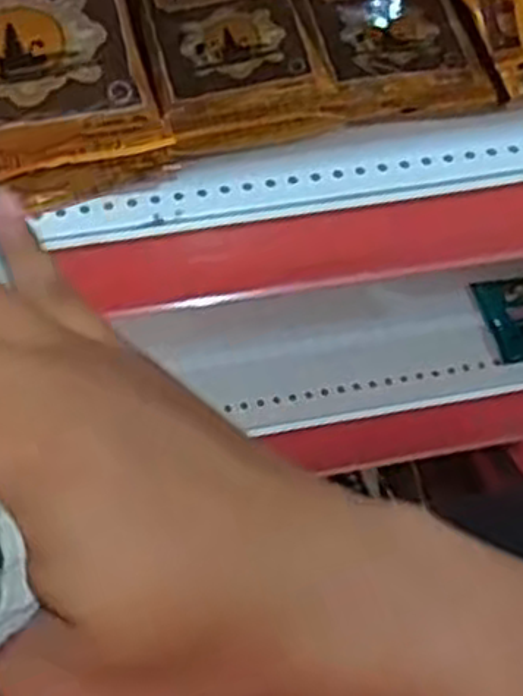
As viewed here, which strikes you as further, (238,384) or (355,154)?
(238,384)

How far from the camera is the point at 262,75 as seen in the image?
0.535 metres

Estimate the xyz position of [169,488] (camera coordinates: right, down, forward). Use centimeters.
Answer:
(-2.2, 3.3, 24.8)

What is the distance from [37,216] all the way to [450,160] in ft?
0.749

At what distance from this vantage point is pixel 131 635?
0.238 meters

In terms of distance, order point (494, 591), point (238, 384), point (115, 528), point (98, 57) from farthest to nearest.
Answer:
point (238, 384) → point (98, 57) → point (494, 591) → point (115, 528)

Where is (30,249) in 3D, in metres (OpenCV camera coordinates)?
(-0.074, -0.031, 0.318)

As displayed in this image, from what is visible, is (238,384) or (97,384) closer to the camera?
(97,384)

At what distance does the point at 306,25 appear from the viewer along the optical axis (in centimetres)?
55.8

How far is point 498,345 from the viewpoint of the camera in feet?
2.692

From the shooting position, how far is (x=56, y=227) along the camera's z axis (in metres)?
0.516

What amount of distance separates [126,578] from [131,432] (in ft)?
0.113

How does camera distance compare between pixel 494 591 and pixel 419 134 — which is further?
pixel 419 134

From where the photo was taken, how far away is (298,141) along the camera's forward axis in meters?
0.542

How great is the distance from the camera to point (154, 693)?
0.244 m

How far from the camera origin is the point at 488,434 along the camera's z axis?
799 mm

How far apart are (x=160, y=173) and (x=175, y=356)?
0.242 m

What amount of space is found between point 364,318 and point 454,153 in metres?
0.258

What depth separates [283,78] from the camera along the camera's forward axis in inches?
21.09

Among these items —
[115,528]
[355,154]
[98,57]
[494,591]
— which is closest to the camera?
[115,528]

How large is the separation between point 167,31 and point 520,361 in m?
0.415

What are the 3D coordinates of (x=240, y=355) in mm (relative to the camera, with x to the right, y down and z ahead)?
(-16, 5, 777)

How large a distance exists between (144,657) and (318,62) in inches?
15.15
